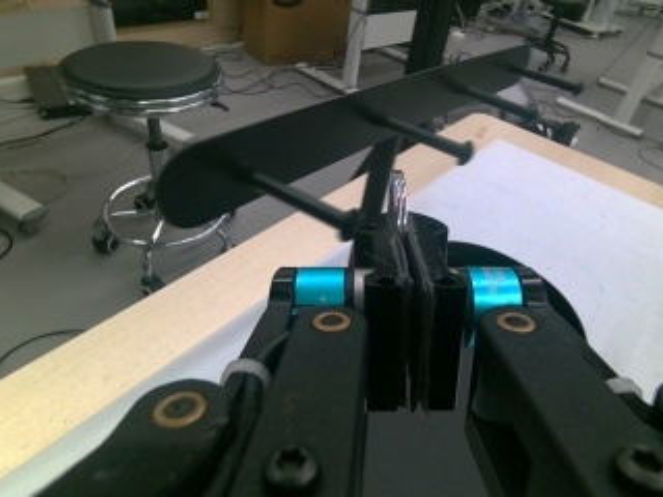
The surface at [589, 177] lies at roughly 58 centimeters from the camera.
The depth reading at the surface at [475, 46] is 311 centimeters.
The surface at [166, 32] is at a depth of 233 centimeters.
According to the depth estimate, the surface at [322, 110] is 14 centimeters from the camera.
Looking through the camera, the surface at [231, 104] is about 204 centimeters away.
